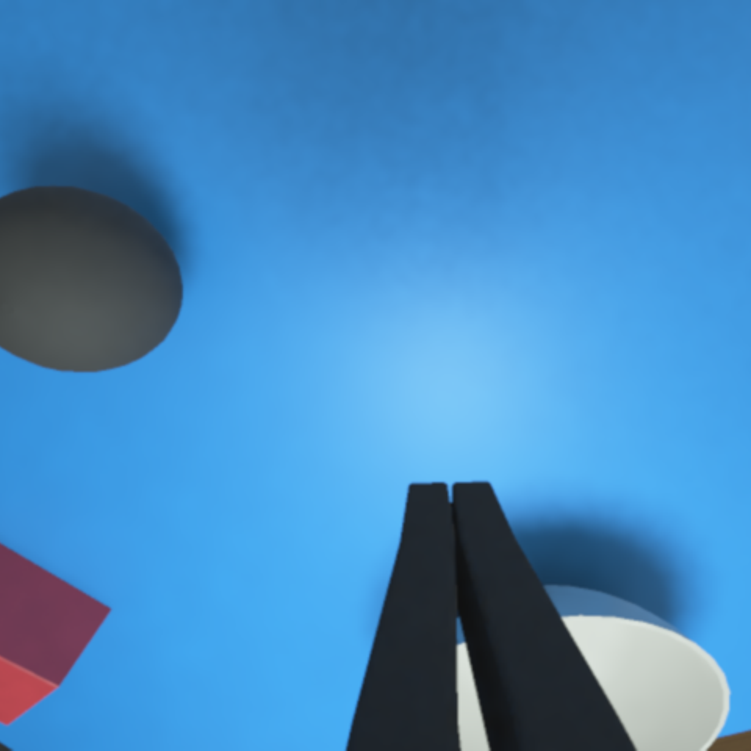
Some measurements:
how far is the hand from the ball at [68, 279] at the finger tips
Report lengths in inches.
5.3 in.

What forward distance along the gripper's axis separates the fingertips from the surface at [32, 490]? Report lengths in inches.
4.6 in.

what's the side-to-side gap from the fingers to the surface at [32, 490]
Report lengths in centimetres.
Left by 21.9 cm.

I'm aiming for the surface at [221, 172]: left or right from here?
Left.

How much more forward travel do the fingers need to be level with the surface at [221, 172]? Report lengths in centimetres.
11.6 cm.

